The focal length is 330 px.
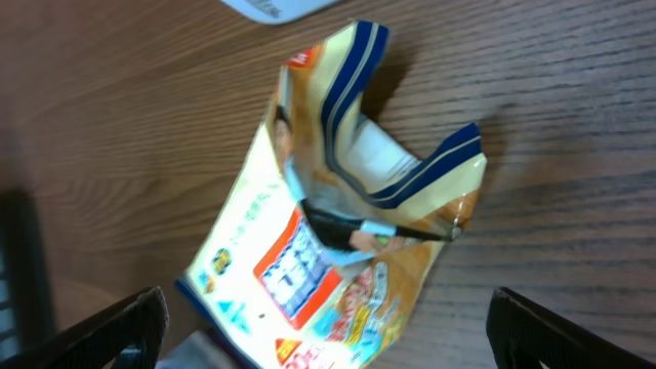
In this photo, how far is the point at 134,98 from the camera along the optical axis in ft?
0.963

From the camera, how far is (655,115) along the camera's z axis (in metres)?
0.122

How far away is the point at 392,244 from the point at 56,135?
0.437 meters

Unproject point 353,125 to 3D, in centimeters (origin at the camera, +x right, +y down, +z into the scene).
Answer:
(1.3, -2.7, 15.5)

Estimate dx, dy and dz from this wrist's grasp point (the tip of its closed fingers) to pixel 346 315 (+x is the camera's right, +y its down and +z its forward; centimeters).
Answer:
(1.1, 2.8, 6.4)

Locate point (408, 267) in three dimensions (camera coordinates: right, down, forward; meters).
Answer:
(0.037, 0.038, 0.149)

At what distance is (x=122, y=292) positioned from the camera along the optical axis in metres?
0.346

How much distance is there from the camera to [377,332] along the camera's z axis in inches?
6.37

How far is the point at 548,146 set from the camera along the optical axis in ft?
0.459

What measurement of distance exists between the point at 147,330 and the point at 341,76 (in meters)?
0.109

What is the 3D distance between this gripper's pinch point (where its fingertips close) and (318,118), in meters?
0.075

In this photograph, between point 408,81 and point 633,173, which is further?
point 408,81

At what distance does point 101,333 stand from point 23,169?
0.534m

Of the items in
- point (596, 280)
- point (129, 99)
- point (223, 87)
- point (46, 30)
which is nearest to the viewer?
point (596, 280)

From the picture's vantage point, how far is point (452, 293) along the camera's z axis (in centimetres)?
16.8

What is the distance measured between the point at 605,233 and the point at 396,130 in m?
0.099

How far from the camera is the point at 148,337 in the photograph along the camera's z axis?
8.5 centimetres

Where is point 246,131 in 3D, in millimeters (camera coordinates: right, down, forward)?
(-54, -35, 228)

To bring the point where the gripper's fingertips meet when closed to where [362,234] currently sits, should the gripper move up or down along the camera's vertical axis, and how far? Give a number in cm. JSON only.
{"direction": "up", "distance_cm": 1.8}

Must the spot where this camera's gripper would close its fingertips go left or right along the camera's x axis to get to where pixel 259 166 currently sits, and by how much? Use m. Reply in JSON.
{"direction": "left", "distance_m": 0.035}

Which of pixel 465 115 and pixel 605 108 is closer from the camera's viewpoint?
pixel 605 108

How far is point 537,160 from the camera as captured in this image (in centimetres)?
14.2

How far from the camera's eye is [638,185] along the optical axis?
127mm

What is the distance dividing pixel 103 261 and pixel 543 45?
0.427m

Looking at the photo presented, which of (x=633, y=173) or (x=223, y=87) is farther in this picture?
(x=223, y=87)

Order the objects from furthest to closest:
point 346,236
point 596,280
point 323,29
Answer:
point 323,29
point 596,280
point 346,236

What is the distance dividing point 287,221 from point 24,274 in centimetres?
46.1
